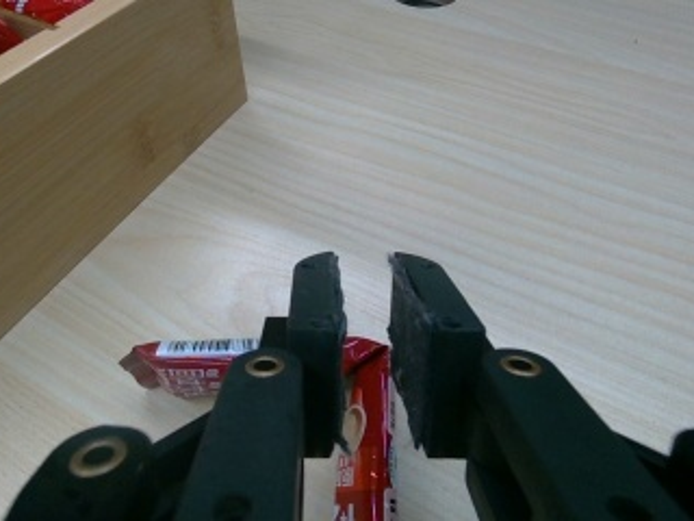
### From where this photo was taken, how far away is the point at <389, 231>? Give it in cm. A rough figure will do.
I'd estimate 20 cm.

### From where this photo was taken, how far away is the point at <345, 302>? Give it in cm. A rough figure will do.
I'd estimate 18 cm.

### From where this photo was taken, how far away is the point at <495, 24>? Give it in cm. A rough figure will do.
I'd estimate 30 cm.

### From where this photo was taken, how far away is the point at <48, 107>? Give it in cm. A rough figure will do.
I'd estimate 15 cm.

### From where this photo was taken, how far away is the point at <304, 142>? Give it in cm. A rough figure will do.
I'd estimate 23 cm.

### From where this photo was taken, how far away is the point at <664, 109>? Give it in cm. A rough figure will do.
I'd estimate 25 cm.

